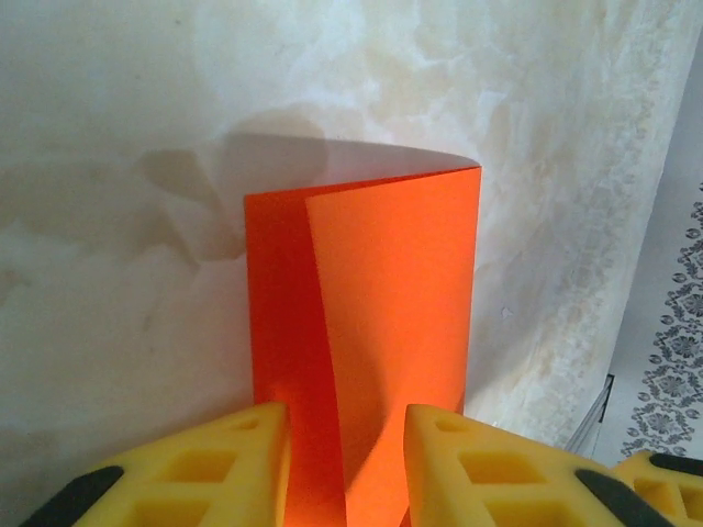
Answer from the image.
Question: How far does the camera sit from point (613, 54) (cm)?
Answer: 24.0 cm

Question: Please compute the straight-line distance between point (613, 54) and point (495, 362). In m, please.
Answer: 0.186 m

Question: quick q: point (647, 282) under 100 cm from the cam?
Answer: Yes

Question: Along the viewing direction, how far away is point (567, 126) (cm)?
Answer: 21.0 cm

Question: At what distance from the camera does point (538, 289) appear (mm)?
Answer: 239 mm

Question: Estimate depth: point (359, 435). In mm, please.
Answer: 101 mm

